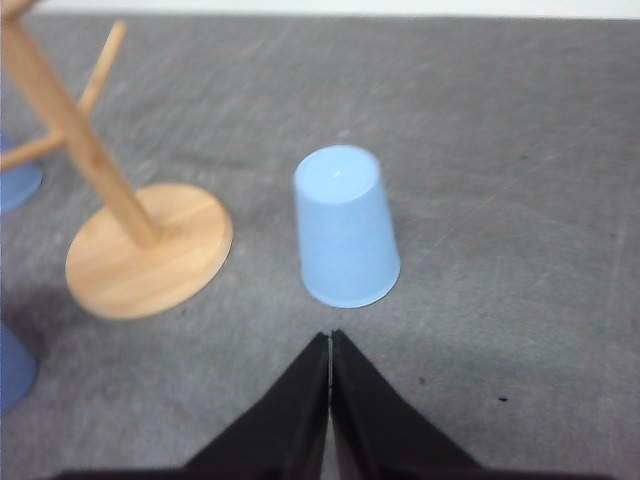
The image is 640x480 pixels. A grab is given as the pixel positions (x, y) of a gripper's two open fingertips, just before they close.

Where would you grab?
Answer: [[283, 220], [401, 205]]

